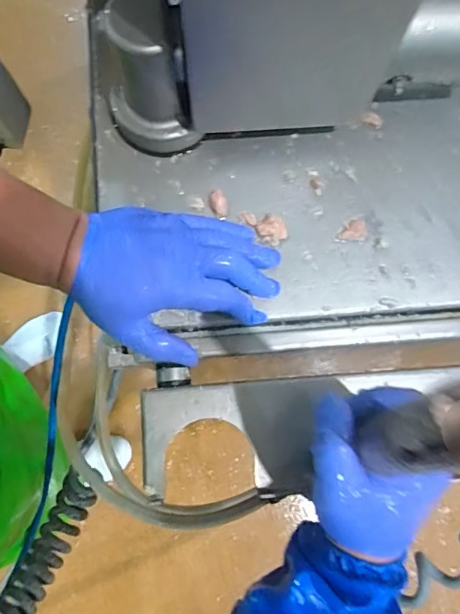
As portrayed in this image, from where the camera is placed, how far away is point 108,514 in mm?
1133

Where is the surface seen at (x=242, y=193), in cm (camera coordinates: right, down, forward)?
(1.1, -9.9, 40.6)

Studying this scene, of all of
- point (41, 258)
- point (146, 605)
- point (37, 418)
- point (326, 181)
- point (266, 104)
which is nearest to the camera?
point (41, 258)

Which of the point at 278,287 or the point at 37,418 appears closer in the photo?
the point at 278,287

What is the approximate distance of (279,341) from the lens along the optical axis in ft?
1.309

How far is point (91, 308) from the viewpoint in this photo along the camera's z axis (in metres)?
0.347

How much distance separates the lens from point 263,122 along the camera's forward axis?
380 mm

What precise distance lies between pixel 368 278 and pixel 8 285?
111.3cm

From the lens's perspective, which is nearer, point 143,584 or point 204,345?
point 204,345

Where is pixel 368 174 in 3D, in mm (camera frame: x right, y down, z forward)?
(123, -117, 413)

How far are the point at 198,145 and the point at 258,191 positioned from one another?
6.8 centimetres

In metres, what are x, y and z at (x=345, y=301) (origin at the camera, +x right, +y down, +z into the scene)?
(0.097, -0.004, 0.392)

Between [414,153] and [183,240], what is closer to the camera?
[183,240]

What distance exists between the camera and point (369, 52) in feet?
1.099

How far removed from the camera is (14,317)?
4.156ft

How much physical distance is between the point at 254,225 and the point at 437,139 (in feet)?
0.612

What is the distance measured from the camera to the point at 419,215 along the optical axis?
409 millimetres

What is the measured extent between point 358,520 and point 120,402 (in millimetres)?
1034

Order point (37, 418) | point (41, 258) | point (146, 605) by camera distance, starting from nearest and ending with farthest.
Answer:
point (41, 258)
point (37, 418)
point (146, 605)

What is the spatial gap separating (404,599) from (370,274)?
0.376m

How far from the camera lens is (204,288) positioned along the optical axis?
344 mm

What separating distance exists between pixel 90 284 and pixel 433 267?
0.928 ft

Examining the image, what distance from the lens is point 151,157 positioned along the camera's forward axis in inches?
16.04
